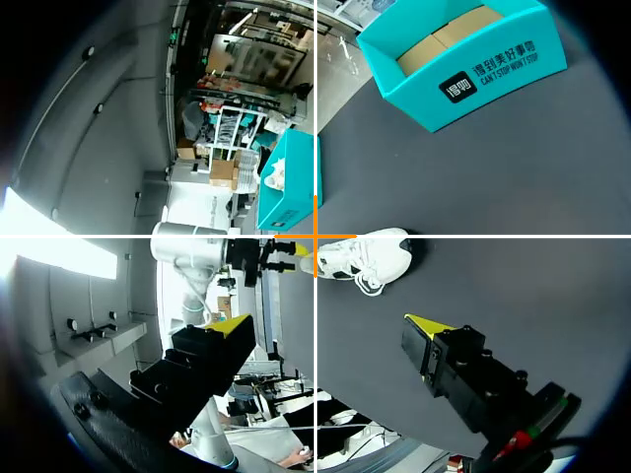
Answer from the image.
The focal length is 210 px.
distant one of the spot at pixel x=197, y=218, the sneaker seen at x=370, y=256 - The spot at pixel x=197, y=218
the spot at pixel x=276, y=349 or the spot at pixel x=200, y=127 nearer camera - The spot at pixel x=276, y=349
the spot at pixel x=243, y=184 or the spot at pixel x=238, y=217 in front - The spot at pixel x=243, y=184
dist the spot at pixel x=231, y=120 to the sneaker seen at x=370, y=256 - 3.7 meters
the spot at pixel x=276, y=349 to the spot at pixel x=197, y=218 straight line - 4.2 meters
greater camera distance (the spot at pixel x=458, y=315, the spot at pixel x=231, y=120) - The spot at pixel x=231, y=120
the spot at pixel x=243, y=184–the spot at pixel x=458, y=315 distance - 3.0 meters
